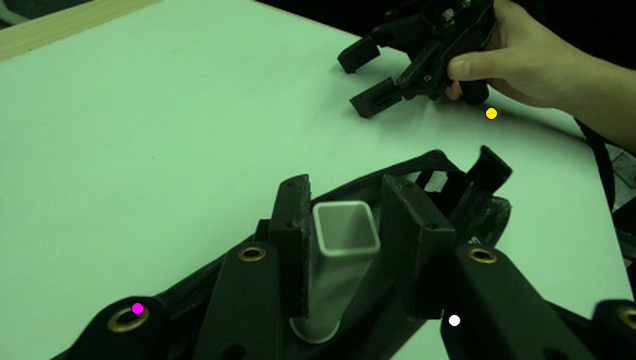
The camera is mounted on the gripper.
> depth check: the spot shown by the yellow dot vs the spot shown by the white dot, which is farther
The spot shown by the yellow dot
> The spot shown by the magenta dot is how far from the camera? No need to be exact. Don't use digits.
Six centimetres
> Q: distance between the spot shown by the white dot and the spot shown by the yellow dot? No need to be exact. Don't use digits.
Thirty-two centimetres
